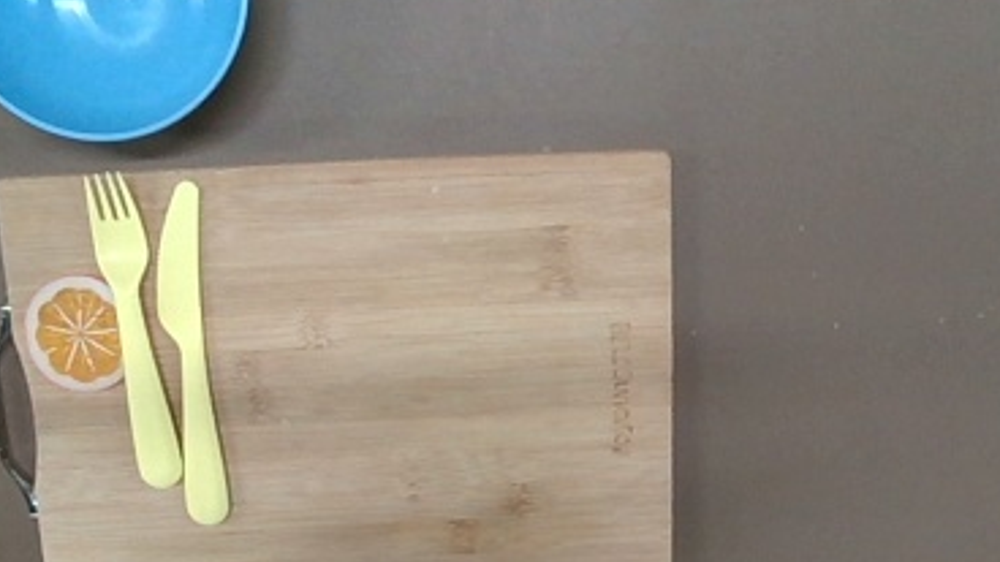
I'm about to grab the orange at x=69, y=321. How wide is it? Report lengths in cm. 4.7 centimetres.
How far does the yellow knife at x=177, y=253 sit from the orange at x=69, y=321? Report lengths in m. 0.064 metres.
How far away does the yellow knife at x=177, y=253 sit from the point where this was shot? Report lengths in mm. 511 millimetres.
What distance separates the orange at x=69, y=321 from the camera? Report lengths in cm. 51.7 centimetres.
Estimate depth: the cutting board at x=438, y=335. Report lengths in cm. 52.4 centimetres.
